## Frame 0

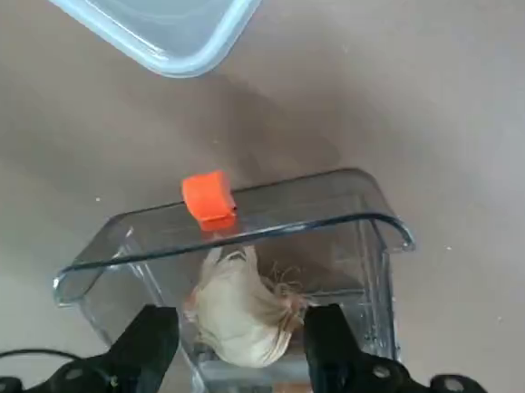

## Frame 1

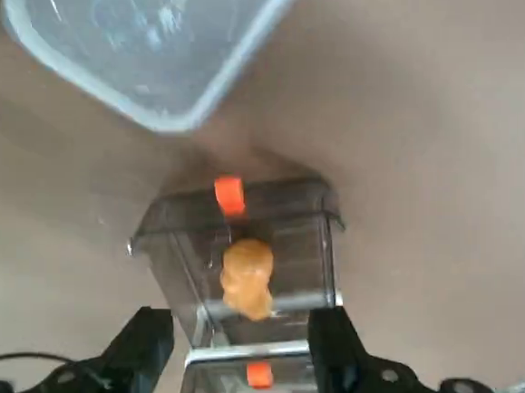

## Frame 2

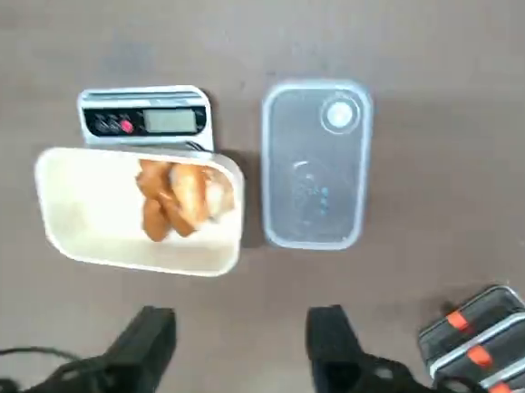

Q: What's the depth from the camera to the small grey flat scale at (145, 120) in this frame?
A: About 14.9in from the camera.
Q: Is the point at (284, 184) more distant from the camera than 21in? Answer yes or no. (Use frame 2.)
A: no
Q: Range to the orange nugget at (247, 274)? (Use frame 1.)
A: It's about 9.3in away.
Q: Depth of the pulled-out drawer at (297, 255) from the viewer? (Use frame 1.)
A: I'd say 10.9in.
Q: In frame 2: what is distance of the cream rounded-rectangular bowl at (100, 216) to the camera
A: Roughly 15.9in.
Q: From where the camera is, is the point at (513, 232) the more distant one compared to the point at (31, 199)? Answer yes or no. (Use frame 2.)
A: no
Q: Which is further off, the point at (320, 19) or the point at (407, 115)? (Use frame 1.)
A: I think the point at (407, 115).
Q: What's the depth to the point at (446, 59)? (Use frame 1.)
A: It's roughly 7.4in from the lens.
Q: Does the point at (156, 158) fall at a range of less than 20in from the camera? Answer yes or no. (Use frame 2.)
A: yes
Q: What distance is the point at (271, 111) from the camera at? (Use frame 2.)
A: 14.6in from the camera.
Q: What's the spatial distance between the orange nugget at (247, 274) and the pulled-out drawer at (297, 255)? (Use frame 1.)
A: My estimate is 2.2in.
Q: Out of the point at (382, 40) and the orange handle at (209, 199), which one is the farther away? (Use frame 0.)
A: The point at (382, 40) is further.
